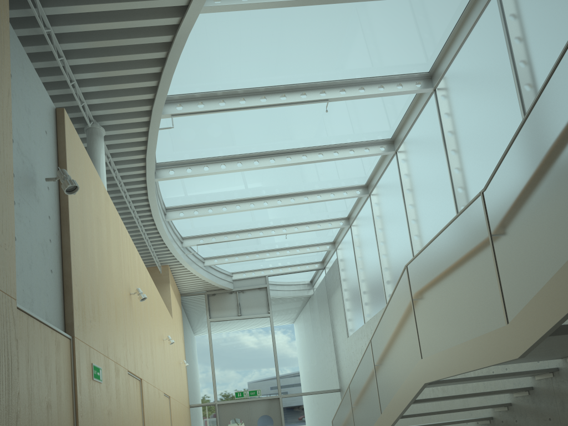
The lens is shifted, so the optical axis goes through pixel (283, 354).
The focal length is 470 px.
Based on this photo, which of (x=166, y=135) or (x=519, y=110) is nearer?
(x=519, y=110)

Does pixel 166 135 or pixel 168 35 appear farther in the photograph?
pixel 166 135

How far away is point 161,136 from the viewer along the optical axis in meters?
7.44

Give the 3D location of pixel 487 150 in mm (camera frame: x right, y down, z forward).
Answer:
(2587, -2589, 5981)

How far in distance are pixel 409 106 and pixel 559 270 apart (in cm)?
633

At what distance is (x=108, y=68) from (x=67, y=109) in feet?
3.02

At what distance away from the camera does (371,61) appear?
6.63 m

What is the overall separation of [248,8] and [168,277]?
747 centimetres

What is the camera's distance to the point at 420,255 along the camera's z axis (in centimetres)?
456

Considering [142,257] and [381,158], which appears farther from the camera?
[142,257]

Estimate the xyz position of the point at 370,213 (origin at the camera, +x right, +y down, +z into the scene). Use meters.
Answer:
(1.94, -3.16, 10.62)

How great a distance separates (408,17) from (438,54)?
100 centimetres

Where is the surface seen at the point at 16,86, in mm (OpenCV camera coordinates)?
(-1871, -1877, 3302)

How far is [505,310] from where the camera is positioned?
3292 millimetres

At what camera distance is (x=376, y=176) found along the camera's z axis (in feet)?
32.5

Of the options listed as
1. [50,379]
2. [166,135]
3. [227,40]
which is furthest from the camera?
[166,135]

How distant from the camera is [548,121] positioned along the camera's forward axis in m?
2.71

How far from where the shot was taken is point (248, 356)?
14.8 metres

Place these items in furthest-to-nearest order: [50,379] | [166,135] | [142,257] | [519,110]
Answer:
1. [142,257]
2. [166,135]
3. [519,110]
4. [50,379]

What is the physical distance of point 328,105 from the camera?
7435 mm

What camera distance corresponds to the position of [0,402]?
2.48 metres

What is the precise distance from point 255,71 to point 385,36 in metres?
1.77

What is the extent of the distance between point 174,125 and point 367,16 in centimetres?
312
